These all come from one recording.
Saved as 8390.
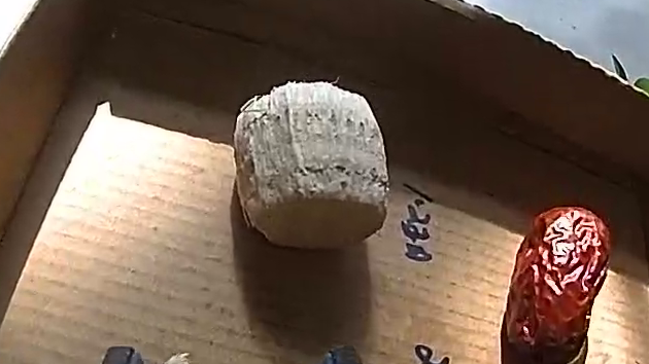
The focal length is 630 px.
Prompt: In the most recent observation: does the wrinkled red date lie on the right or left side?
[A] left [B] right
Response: B

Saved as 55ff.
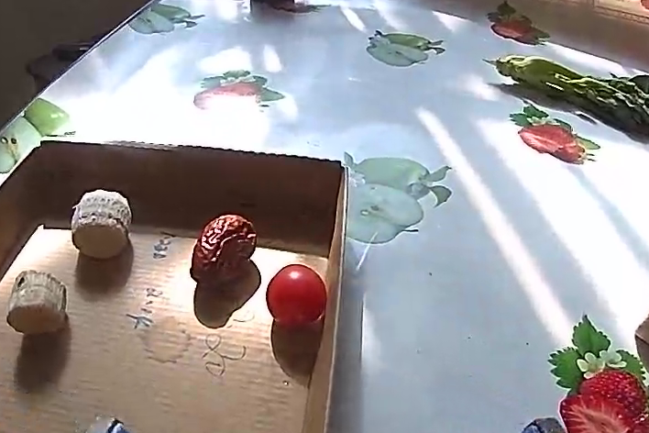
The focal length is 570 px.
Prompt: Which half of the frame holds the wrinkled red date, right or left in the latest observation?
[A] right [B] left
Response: B

